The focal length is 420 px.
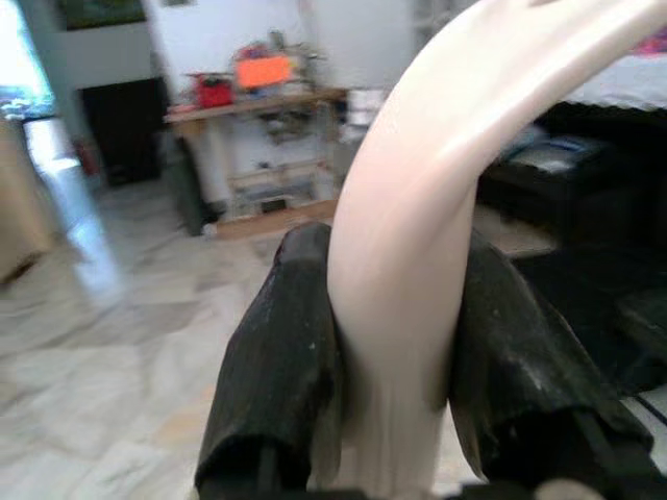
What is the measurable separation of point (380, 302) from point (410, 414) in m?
0.024

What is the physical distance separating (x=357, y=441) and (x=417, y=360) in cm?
2.0

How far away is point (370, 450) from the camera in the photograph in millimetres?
74

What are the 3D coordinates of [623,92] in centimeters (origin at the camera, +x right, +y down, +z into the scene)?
(69.1, -35.6, 102.8)

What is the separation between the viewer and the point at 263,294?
0.070 m

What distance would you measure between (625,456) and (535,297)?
27mm

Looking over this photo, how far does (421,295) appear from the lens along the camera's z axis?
6.0cm

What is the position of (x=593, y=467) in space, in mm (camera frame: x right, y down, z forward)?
(38, 35, 64)

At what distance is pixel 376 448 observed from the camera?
0.243 feet

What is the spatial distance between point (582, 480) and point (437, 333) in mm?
32

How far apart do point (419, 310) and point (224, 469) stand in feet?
0.129

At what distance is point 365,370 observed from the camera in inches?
2.61

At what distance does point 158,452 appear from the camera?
0.979 m

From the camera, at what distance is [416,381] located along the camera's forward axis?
68 millimetres

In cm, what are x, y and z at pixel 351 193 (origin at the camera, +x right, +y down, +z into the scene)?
(0.2, -0.7, 6.2)

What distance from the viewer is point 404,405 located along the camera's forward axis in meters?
0.070

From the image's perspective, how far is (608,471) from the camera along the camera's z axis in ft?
0.204
